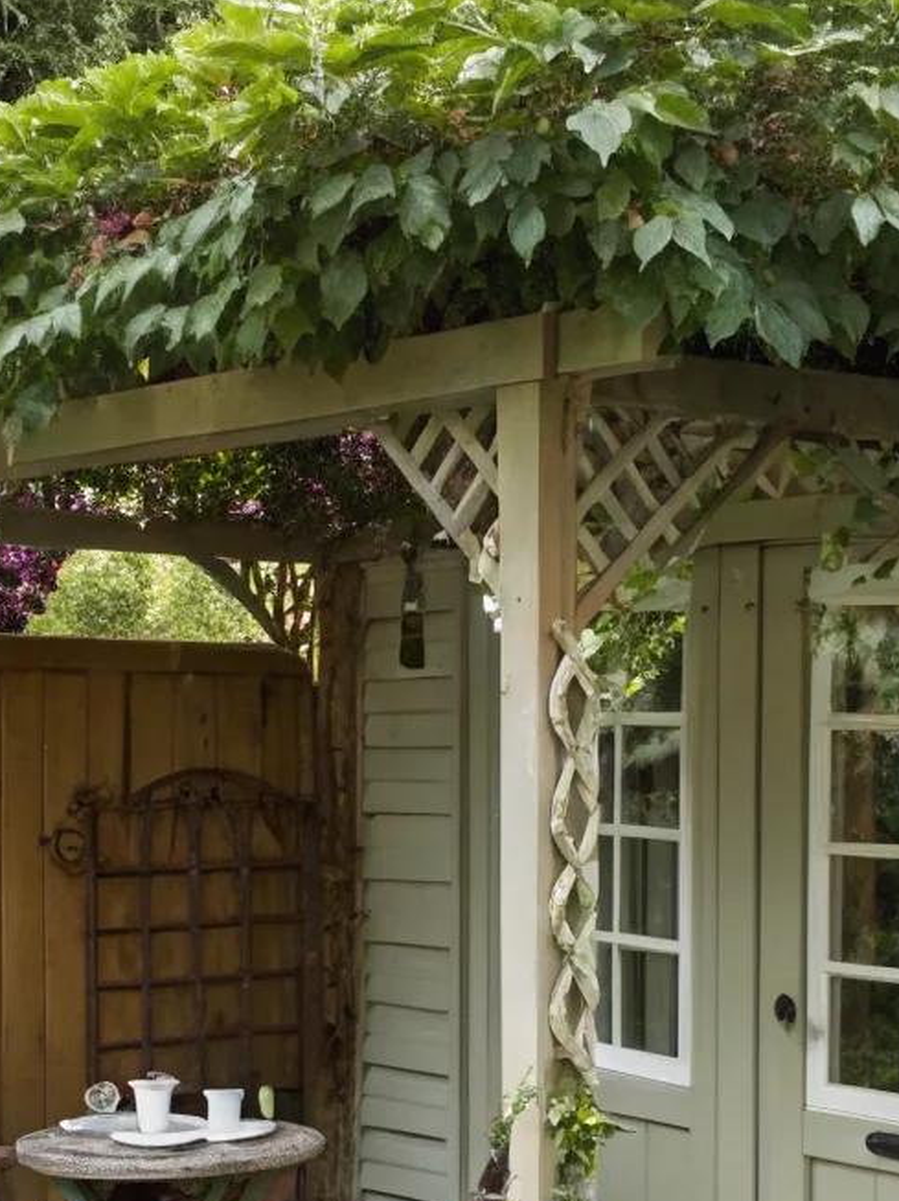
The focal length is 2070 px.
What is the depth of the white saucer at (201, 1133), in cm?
487.1
